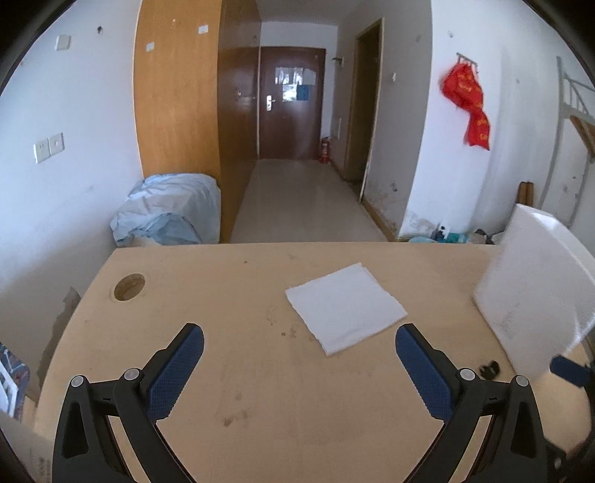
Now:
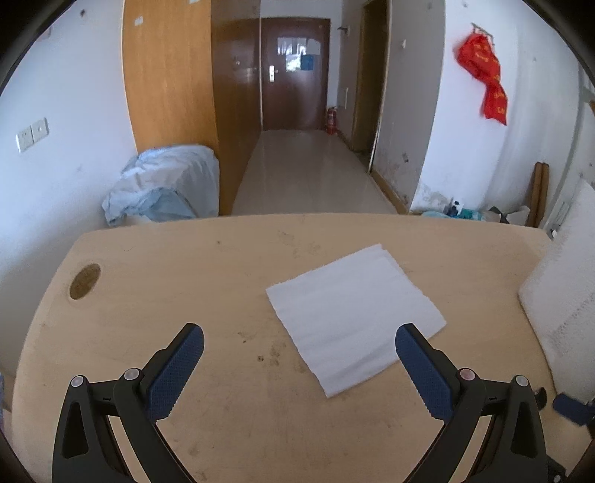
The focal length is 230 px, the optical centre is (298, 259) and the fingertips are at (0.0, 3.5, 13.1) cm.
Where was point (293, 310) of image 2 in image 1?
[305, 304]
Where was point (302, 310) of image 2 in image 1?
[310, 303]
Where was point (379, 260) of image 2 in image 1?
[360, 273]
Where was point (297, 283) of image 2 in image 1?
[305, 287]
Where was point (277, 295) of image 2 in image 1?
[293, 294]
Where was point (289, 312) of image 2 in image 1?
[302, 305]
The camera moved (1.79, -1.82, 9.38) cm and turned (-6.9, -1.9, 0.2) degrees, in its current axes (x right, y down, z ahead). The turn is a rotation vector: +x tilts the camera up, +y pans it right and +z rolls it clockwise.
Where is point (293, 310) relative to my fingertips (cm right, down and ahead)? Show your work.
In image 1: (305, 304)
Lens distortion: small
Corrected for the turn = (305, 304) rotated by (6.9, 1.9, -0.2) degrees = (313, 276)
Shift in y = 276 - 310 = -34 px
Pixels from centre = 276 - 259 = 17 px
Depth = (focal length · move down - pixels from centre · move ahead) / shift = (230 · (-1.82) - 17 · 9.38) / (-34) = (-418.6 - 159.46) / (-34) = -578.06 / (-34) = 17.0 cm
Right of the camera = (x - centre x) · depth / focal length = (293 - 298) · 17.0 / 230 = -0.4 cm
Down from the camera = (y - centre y) · depth / focal length = (310 - 259) · 17.0 / 230 = 3.8 cm
Offset = (right, down, depth) - fingertips = (-0.4, 3.8, 17.0) - (0.0, 3.5, 13.1) = (-0.4, 0.3, 3.9) cm
Would the fingertips close on that exact spot? no
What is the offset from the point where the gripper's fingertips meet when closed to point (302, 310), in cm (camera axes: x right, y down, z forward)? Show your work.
In image 1: (310, 303)
Lens distortion: small
Corrected for the turn = (310, 303) rotated by (6.9, 1.9, -0.2) degrees = (318, 275)
Shift in y = 275 - 310 = -35 px
Pixels from centre = 275 - 259 = 16 px
Depth = (focal length · move down - pixels from centre · move ahead) / shift = (230 · (-1.82) - 16 · 9.38) / (-35) = (-418.6 - 150.08) / (-35) = -568.68 / (-35) = 16.2 cm
Right of the camera = (x - centre x) · depth / focal length = (302 - 298) · 16.2 / 230 = 0.3 cm
Down from the camera = (y - centre y) · depth / focal length = (310 - 259) · 16.2 / 230 = 3.6 cm
Offset = (right, down, depth) - fingertips = (0.3, 3.6, 16.2) - (0.0, 3.5, 13.1) = (0.3, 0.1, 3.1) cm
Would the fingertips close on that exact spot? no
